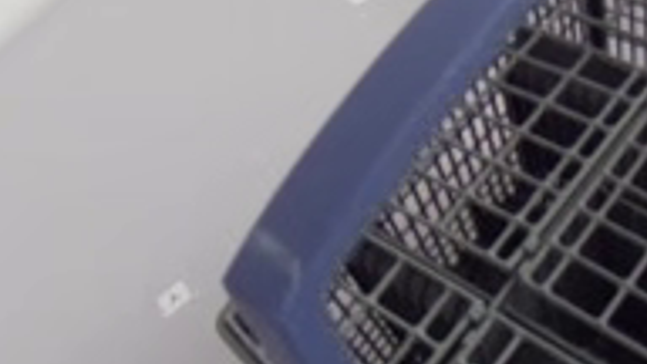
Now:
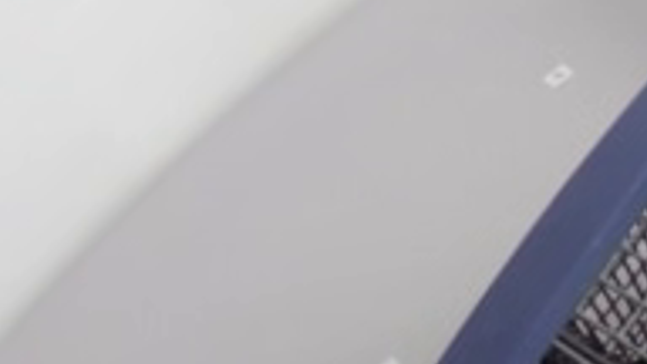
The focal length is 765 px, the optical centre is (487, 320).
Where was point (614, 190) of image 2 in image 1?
[469, 30]
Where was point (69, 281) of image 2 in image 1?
out of view
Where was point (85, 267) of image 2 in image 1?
out of view
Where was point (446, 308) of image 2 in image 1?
[237, 229]
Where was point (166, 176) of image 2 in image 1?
out of view
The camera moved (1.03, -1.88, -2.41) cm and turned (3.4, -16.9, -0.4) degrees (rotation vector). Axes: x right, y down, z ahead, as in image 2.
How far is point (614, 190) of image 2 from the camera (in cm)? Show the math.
Same point in image 1: (469, 30)
Lens distortion: too large to triangulate
Estimated depth ~ 15.9 cm
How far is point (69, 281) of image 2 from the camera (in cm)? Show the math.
Same point in image 1: out of view, so can't triangulate
Estimated depth ~ 68.0 cm
